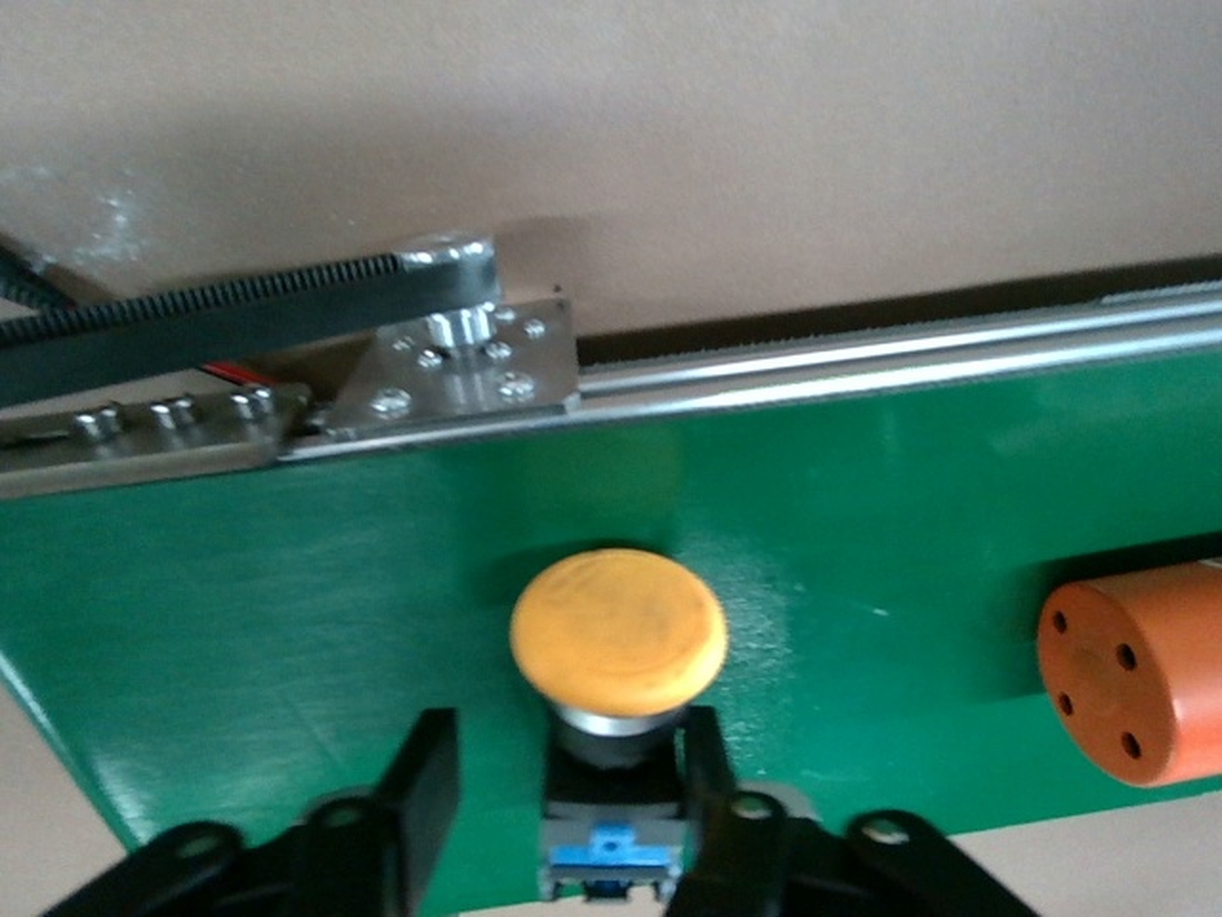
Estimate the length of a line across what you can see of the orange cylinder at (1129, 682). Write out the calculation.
True size ≈ 4.4 cm
Endpoints: (1129, 574), (1129, 782)
Apparent size = 782 − 574 = 208 px
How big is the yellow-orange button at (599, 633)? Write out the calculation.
True size ≈ 4.1 cm
Endpoints: (510, 633), (726, 633)
Apparent size = 726 − 510 = 216 px
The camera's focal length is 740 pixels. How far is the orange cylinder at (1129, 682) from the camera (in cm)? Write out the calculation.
Distance from the camera = focal length × true size / apparent size = 740 × 4.4 / 208 = 15.7 cm
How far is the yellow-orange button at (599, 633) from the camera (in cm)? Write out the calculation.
Distance from the camera = focal length × true size / apparent size = 740 × 4.1 / 216 = 14.0 cm
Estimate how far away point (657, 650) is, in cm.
13.4
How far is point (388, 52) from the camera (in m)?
0.165
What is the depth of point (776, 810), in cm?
11.5
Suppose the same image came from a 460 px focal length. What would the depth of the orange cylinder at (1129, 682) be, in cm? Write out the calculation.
Distance from the camera = focal length × true size / apparent size = 460 × 4.4 / 208 = 9.7 cm
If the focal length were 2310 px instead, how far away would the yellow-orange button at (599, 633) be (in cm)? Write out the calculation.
Distance from the camera = focal length × true size / apparent size = 2310 × 4.1 / 216 = 43.8 cm
